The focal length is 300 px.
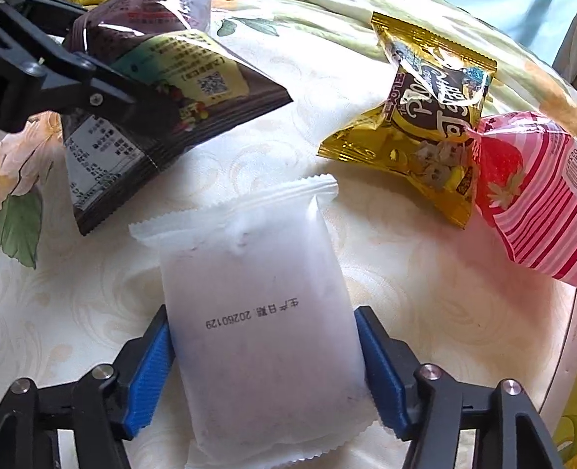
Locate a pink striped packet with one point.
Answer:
[548, 203]

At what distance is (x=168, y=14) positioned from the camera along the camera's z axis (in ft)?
0.308

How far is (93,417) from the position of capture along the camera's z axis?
2.04 inches

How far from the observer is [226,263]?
0.317 feet

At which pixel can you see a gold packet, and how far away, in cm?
(425, 110), 11.9 cm

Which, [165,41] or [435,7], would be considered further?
[435,7]

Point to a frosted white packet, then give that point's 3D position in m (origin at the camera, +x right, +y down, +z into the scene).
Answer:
(258, 292), at (-0.009, 0.018, 0.093)

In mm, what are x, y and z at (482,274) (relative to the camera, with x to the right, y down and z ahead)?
(100, 20, 132)

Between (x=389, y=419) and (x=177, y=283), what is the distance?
0.081 meters

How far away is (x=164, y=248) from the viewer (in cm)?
10.2

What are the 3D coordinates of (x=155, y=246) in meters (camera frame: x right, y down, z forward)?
(-0.049, 0.004, 0.103)

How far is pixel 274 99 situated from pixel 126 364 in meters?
0.106

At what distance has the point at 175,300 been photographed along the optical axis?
97mm

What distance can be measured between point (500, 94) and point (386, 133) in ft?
1.906

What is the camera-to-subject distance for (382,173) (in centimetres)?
15.1

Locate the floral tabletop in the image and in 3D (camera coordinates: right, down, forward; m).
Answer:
[66, 302], at (-0.106, 0.033, 0.115)

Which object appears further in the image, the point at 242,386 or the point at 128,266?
the point at 128,266

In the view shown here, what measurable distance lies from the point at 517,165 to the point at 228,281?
11.0 cm

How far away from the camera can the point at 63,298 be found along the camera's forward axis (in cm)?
11.5

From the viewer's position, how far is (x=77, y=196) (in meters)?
0.115

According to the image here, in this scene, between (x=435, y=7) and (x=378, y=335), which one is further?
(x=435, y=7)
